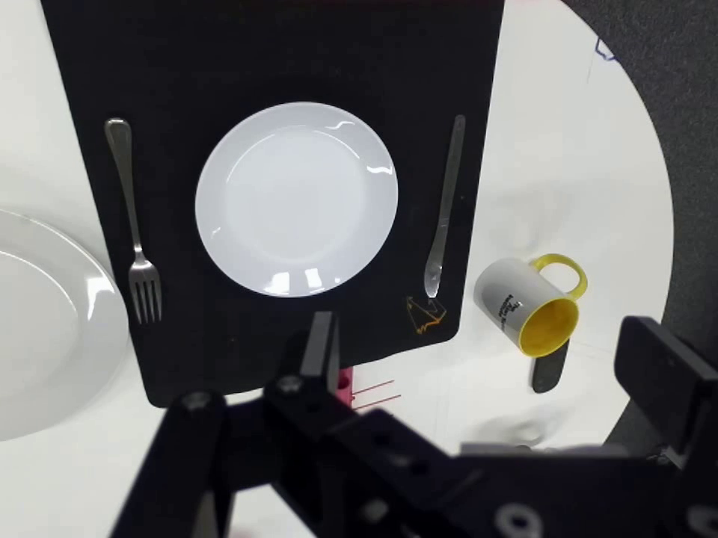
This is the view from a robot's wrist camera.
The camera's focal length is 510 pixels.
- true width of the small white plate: 190 millimetres.
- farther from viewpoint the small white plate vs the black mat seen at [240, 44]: The small white plate.
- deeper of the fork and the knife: The knife.
